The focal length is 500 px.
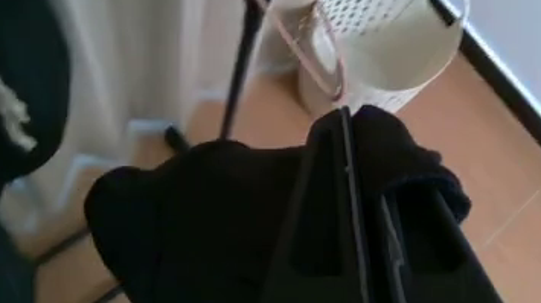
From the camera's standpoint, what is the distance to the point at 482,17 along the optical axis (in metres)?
1.59

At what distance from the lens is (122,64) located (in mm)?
1095

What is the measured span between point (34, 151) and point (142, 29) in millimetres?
483

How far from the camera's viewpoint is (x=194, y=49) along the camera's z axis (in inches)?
45.83

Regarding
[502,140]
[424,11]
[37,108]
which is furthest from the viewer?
[502,140]

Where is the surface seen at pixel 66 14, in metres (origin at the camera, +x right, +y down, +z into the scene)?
(-0.295, -0.200, 0.754)

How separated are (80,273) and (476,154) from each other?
3.963ft

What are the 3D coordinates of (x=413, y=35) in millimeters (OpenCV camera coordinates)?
(428, -348, 1461)

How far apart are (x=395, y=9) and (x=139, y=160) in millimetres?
852

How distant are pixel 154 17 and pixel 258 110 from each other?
1.963ft

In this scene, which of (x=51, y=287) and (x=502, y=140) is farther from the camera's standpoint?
(x=502, y=140)

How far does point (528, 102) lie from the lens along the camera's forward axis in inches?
62.98

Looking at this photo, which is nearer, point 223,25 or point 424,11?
point 223,25

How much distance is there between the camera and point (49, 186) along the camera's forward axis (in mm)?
1191

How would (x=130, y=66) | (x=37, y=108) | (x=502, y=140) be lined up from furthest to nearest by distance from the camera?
(x=502, y=140) > (x=130, y=66) > (x=37, y=108)

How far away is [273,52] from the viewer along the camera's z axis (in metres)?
1.47

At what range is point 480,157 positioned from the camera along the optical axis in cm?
158.2

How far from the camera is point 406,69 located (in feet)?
4.89

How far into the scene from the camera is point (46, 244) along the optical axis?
4.126 ft

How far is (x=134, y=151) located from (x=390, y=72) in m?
0.80

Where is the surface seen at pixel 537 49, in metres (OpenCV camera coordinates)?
(0.832, -0.320, 1.484)

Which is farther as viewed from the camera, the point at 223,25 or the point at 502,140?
the point at 502,140

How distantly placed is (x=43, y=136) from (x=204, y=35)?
696 millimetres
